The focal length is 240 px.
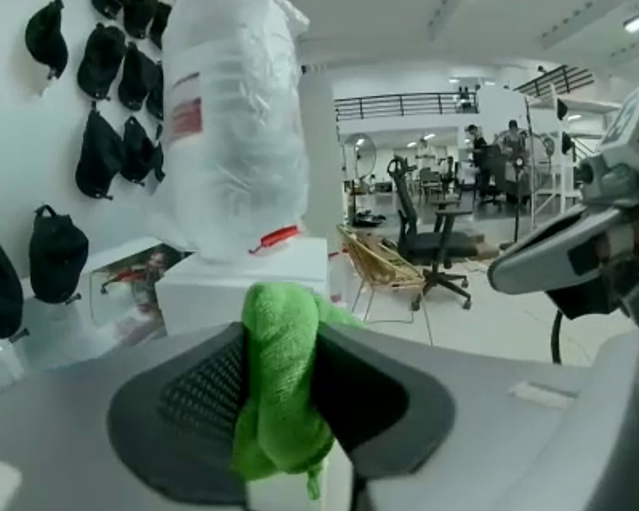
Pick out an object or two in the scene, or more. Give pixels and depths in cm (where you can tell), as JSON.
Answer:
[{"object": "dispenser", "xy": [242, 285]}, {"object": "cloth", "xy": [284, 391], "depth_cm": 10.1}]

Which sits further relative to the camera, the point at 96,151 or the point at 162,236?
the point at 96,151

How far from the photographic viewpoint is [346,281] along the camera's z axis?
1660 mm

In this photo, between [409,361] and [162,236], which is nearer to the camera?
[409,361]

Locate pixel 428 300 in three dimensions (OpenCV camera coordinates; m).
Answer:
(0.836, 0.359, 1.863)

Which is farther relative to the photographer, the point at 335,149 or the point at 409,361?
the point at 335,149

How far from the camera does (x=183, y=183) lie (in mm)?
305

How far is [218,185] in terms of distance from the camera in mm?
307

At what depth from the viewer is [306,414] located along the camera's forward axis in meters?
0.11

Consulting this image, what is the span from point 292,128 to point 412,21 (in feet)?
10.80

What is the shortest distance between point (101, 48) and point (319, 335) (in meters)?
0.92

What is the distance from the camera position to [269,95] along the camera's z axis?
0.29 meters

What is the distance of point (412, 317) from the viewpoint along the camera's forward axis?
1.70 metres

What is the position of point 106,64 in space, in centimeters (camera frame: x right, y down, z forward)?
(-63.0, -55.2, 40.1)

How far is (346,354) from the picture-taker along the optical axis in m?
0.09

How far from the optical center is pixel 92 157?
446 mm

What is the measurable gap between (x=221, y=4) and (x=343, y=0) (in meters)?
2.61

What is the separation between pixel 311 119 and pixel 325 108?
0.14 metres
